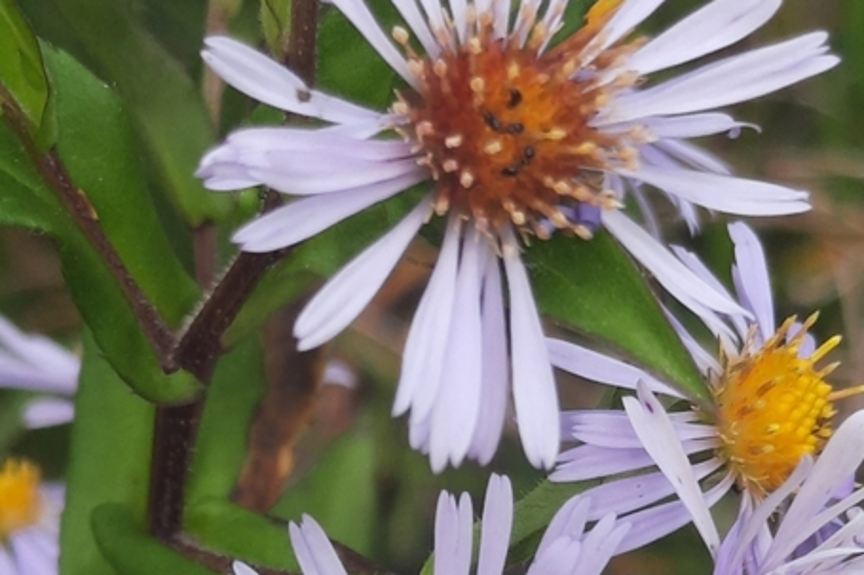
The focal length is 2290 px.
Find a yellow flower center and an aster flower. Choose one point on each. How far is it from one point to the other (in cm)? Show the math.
Yellow flower center: pixel (519, 126), depth ≈ 10.6 cm
Aster flower: pixel (492, 107), depth ≈ 10.7 cm
Gap in the image plane ≈ 0.2 cm
Depth gap = 10.7 − 10.6 = 0.1 cm
Total distance = √(gap in the image plane² + depth gap²) = √(0.2² + 0.1²) = 0.2 cm
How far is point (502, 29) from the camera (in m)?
0.11
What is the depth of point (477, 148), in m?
0.11
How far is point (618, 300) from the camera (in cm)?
10.5
